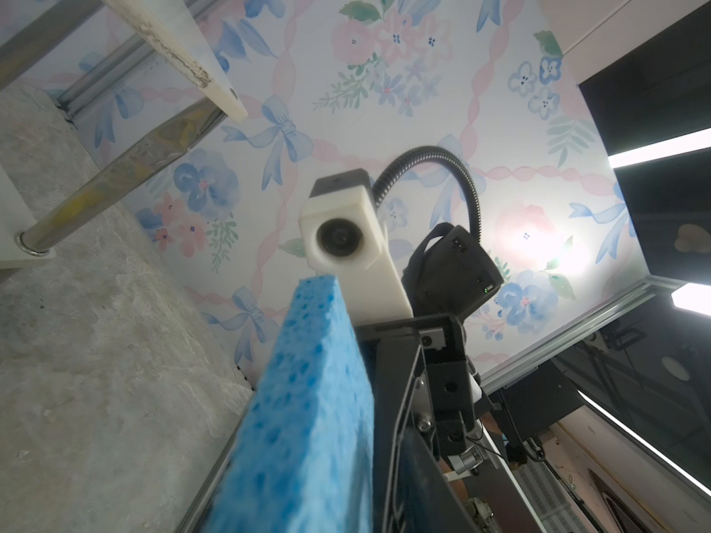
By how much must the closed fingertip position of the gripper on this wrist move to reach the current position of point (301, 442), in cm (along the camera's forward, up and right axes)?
(-4.5, 2.6, -0.8)

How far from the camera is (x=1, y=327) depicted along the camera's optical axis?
1.081 feet

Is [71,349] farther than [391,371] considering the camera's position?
Yes

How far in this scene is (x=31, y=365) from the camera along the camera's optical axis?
13.19 inches

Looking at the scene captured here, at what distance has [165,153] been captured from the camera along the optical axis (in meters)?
0.323

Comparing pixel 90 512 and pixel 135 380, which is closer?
pixel 90 512

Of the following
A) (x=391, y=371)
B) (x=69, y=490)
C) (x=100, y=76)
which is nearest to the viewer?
(x=391, y=371)

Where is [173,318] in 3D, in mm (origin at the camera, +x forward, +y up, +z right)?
(579, -96, -354)

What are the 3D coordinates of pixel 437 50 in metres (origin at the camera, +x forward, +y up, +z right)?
(0.652, 0.433, 0.177)

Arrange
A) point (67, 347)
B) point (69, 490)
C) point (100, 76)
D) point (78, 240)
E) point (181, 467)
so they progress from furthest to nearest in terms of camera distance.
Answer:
point (100, 76)
point (78, 240)
point (181, 467)
point (67, 347)
point (69, 490)

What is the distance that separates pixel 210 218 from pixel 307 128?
29.8 cm

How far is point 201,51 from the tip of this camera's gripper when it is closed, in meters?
0.328

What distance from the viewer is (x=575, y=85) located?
640 millimetres

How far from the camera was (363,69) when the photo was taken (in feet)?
2.172

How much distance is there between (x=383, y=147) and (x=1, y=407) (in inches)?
26.87

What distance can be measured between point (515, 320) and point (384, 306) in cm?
69.3

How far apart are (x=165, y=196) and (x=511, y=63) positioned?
817mm

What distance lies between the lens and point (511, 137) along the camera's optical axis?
662 mm

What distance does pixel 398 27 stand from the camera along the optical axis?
65.1 centimetres

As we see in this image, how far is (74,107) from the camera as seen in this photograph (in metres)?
0.657

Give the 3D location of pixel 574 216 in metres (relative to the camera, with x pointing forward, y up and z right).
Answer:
(0.683, 0.105, 0.500)

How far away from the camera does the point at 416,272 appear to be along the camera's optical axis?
0.239 metres

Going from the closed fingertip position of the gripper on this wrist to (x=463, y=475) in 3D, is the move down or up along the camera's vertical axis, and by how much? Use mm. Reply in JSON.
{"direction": "down", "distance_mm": 188}

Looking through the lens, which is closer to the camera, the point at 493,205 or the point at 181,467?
the point at 181,467

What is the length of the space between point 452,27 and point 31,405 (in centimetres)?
89.1

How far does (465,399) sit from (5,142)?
703 mm

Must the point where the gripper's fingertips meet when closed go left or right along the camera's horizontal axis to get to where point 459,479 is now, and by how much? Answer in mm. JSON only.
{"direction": "right", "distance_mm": 149}
